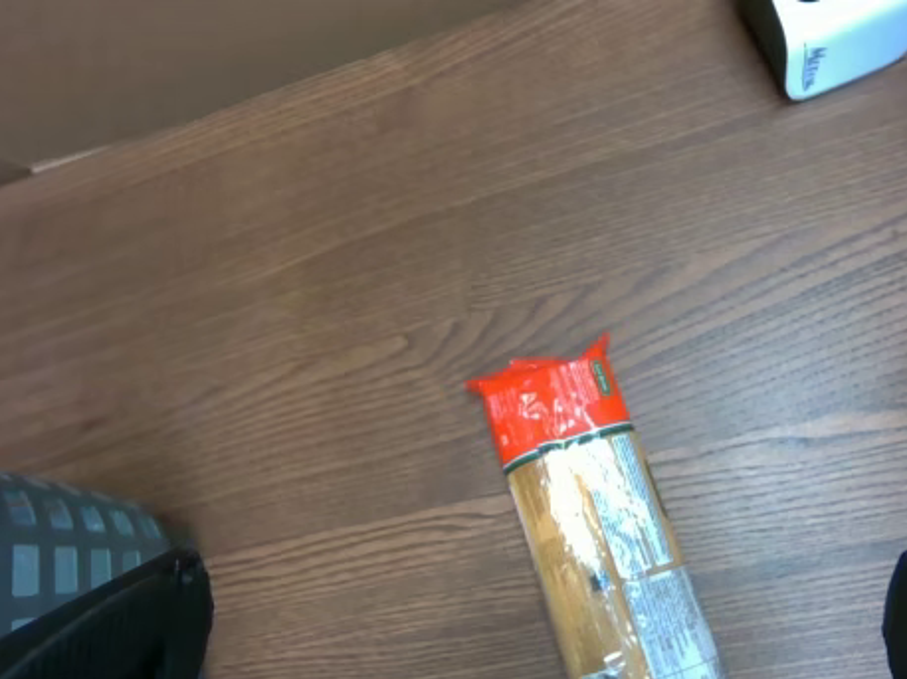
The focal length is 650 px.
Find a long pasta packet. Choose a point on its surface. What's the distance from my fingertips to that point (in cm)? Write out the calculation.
Where the fingertips would meet: at (531, 586), depth ≈ 9.5 cm
Long pasta packet: at (628, 622), depth ≈ 33.5 cm
Ahead = object depth − fingertip depth = 33.5 − 9.5 = 24.0 cm
Right of the fingertips ≈ 4.8 cm
Down from the fingertips ≈ 10.4 cm
Straight-line distance = √(ahead² + right² + down²) = √(24.0² + 4.8² + 10.4²) = 26.6 cm
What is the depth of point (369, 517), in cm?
42.5
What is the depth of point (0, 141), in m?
0.623
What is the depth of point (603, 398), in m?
0.377
